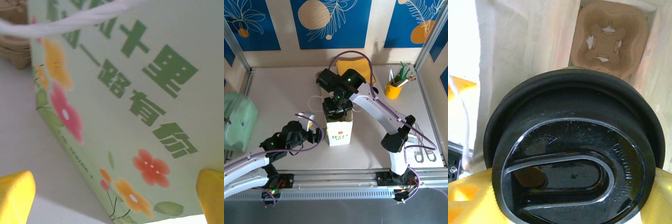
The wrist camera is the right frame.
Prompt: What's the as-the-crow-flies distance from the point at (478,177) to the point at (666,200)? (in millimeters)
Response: 76 mm.

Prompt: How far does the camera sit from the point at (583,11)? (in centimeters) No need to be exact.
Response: 30 cm.

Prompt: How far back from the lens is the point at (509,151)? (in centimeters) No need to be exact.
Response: 7 cm.

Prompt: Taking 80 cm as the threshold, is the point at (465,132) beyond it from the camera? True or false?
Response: False.

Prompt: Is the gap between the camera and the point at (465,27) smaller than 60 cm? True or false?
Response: True.

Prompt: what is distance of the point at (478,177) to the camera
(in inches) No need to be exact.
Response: 3 in.

